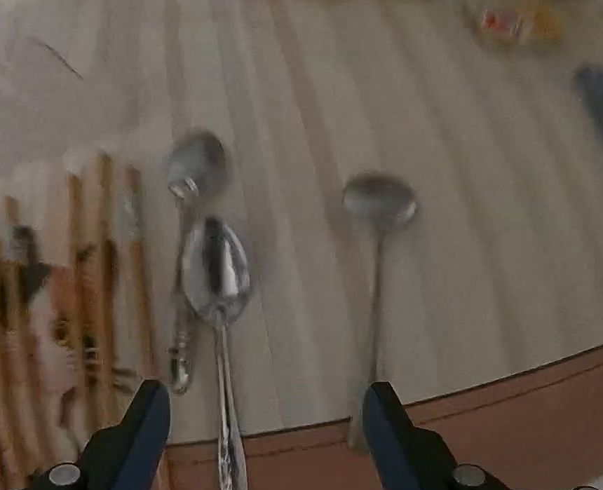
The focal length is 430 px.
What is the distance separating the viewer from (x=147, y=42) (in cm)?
31.5

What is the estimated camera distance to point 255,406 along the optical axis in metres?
0.227

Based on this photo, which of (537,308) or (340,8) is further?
(340,8)

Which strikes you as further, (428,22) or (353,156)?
(428,22)

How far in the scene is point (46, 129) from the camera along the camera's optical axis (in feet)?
0.964

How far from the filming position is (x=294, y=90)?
292mm

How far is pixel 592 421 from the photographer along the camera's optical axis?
0.216 metres

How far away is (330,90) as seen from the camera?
11.49 inches

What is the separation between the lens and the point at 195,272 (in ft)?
0.815

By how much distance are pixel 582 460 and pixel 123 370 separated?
29.6 cm

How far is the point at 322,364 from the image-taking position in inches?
9.21

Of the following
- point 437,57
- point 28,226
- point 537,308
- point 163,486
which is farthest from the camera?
point 437,57

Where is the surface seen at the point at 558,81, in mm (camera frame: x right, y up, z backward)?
(215, 139, -296)

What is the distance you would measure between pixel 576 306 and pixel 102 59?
0.403m

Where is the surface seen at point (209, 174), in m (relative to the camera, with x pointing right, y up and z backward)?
(-0.059, 0.046, -0.273)

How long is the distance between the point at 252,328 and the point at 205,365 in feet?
0.114

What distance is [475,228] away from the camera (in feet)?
0.845

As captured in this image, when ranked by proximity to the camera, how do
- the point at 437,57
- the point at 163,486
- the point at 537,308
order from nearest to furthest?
the point at 163,486 → the point at 537,308 → the point at 437,57

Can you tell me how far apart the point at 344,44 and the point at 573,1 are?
0.729 ft

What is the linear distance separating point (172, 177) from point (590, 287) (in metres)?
0.290

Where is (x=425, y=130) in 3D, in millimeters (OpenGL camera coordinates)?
(85, 79, -280)

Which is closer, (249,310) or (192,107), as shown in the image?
(249,310)

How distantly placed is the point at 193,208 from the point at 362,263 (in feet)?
0.359
